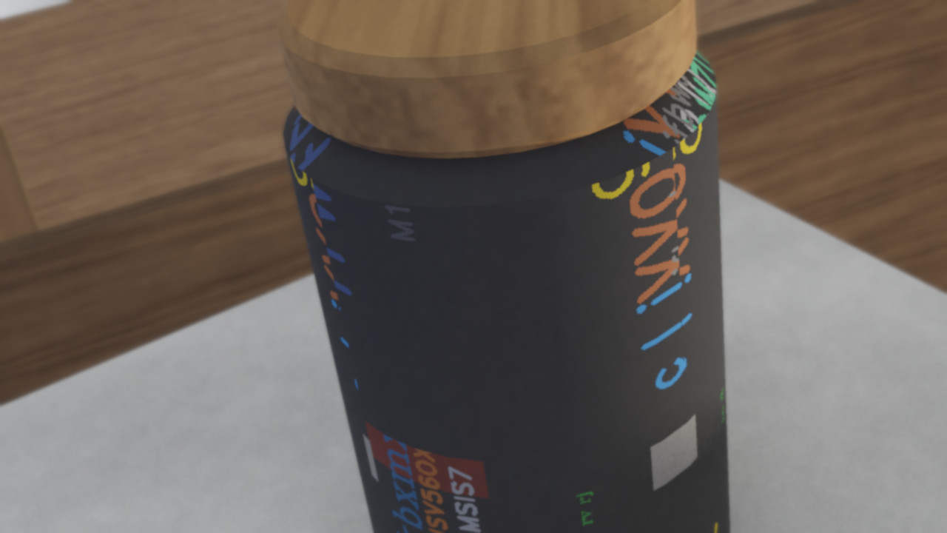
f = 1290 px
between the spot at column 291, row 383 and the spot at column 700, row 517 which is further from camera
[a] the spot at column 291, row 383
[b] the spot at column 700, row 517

[a]

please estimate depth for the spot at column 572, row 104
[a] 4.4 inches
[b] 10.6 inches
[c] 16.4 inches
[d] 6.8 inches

[d]

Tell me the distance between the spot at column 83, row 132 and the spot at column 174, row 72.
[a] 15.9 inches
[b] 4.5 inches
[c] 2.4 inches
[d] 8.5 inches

[a]

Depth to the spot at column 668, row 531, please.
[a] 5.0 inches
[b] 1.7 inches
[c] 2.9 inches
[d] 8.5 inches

[d]

